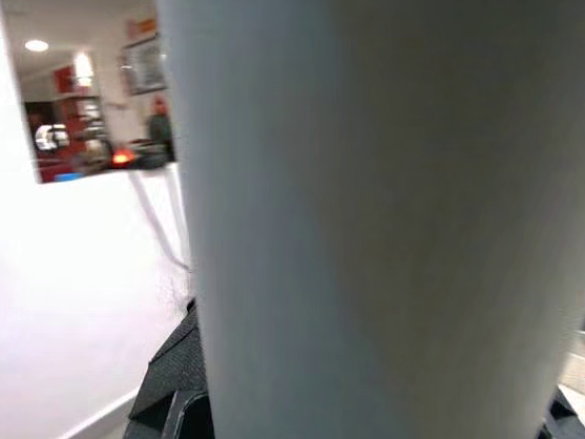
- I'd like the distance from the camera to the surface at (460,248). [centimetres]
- The surface at (460,248) sits about 4.3 centimetres away.
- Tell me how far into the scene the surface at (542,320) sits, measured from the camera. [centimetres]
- Somewhere near 4.9 centimetres.
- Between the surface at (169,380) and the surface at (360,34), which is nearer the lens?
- The surface at (360,34).
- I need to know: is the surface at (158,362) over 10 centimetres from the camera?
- nope
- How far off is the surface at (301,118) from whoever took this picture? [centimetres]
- It's about 4.1 centimetres away.
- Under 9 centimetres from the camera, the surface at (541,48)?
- yep
